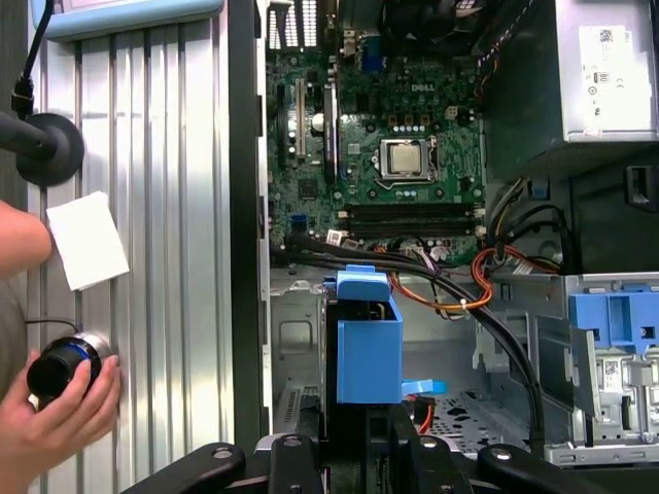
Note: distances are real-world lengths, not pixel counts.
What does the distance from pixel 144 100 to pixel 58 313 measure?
0.260 metres

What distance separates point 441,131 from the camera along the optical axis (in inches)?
17.98

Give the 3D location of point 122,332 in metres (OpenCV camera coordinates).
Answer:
(-0.232, 0.091, 0.452)

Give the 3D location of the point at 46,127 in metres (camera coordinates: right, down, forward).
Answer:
(-0.318, -0.140, 0.452)

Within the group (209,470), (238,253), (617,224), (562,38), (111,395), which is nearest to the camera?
(209,470)

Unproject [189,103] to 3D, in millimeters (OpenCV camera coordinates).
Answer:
(-161, -171, 466)

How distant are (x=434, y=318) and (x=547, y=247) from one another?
0.154 metres

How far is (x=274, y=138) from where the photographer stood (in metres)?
0.449

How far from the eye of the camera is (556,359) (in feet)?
1.045

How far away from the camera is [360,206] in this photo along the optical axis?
0.444 meters

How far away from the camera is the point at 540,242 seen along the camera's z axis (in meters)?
0.464

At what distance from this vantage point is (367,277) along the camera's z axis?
13.0 centimetres

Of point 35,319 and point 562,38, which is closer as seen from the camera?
point 562,38

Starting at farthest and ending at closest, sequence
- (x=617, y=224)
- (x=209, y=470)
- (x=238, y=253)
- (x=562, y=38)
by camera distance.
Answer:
(x=617, y=224) → (x=562, y=38) → (x=238, y=253) → (x=209, y=470)

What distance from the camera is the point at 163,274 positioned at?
45.7 cm

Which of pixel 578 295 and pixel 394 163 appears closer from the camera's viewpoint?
pixel 578 295

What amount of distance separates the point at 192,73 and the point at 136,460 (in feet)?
1.452

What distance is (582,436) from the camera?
0.303 metres

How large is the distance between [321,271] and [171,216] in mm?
182

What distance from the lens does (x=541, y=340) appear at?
343mm

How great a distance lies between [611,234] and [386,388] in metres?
0.387

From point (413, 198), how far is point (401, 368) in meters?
0.352

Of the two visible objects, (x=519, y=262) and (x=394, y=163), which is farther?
(x=394, y=163)
